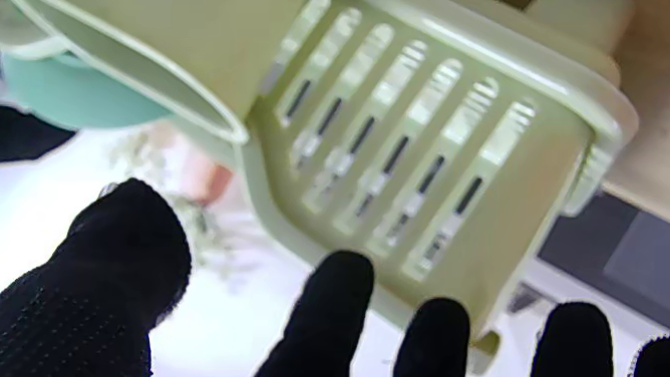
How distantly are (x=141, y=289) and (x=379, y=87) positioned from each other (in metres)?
0.22

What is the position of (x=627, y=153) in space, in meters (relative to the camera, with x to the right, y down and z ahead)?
(0.237, -0.027, 0.443)

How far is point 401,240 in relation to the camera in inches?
10.14

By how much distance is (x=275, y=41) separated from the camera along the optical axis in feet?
0.89

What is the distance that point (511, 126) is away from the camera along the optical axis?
10.26 inches

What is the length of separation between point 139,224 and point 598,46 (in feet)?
0.81

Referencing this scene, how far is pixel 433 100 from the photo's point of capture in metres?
0.27

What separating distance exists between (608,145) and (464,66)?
8.0 centimetres

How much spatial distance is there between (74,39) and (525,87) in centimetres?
23.1

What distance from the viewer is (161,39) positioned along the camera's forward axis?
0.783 ft

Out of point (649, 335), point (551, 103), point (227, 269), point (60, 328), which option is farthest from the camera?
point (227, 269)

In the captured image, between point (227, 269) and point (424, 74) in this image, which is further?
point (227, 269)

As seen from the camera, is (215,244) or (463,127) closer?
(463,127)

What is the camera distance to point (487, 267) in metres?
0.25

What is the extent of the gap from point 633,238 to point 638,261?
2.7cm

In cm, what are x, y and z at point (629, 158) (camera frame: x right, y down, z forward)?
(24.6, -2.4, 45.7)

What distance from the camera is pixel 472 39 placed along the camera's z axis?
26.5 centimetres

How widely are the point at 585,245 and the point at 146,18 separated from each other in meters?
0.57

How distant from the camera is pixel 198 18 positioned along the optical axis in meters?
0.25

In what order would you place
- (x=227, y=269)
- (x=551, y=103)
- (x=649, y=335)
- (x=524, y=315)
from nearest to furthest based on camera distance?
1. (x=551, y=103)
2. (x=649, y=335)
3. (x=524, y=315)
4. (x=227, y=269)

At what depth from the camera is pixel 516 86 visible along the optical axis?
26.3 centimetres

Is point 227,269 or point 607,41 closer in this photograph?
point 607,41

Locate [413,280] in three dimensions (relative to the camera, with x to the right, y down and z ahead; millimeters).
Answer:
(37, 43, 252)
